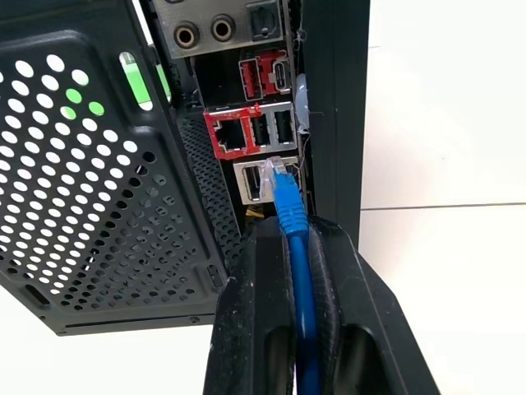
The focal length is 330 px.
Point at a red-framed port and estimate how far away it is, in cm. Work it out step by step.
Position in the image: (231, 135)
Endpoints: (233, 110), (239, 156)
Span in pixels = sqrt((239 - 233)^2 + (156 - 110)^2) = 46 px
Actual span ≈ 1.8 cm
Distance = focal length * actual span / span in pixels = 330 * 1.8 / 46 = 12.9 cm
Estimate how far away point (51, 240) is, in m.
0.149
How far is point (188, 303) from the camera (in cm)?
18.2
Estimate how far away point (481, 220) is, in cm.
20.9
